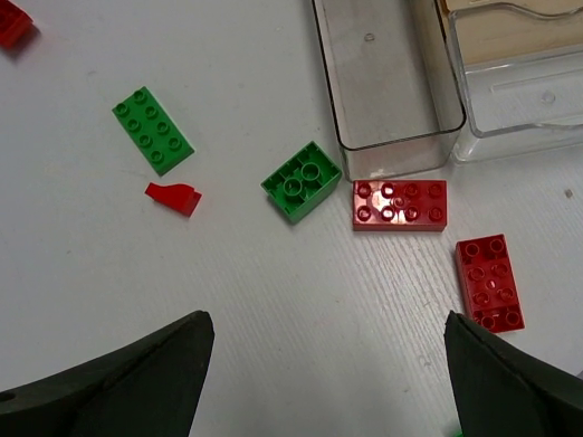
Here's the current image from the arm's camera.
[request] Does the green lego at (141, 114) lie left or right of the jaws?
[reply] left
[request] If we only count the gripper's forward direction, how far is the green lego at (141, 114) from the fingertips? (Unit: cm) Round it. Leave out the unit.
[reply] 22
